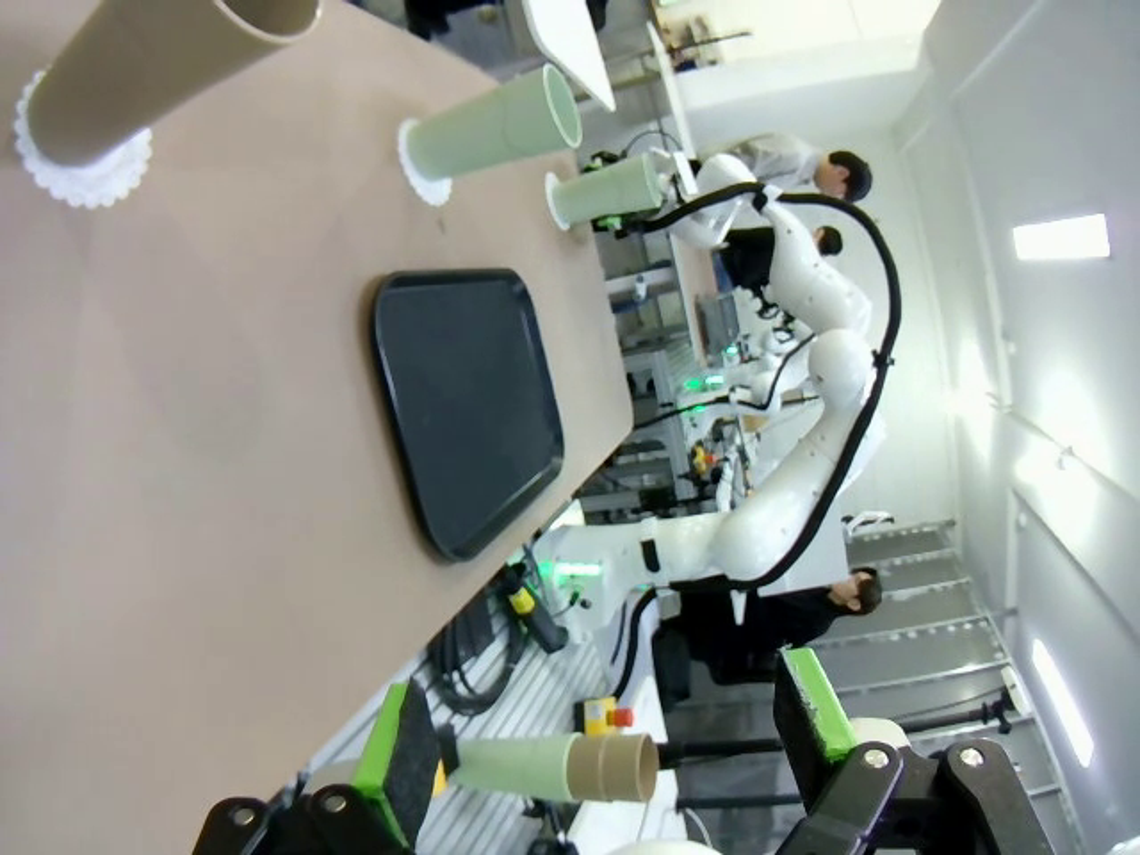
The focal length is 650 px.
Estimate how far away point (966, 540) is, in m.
4.265
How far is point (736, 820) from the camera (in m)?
2.820
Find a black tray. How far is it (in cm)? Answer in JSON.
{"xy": [460, 360], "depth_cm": 63.9}
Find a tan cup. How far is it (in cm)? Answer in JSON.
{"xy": [139, 57], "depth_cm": 19.8}
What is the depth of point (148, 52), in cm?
19.6
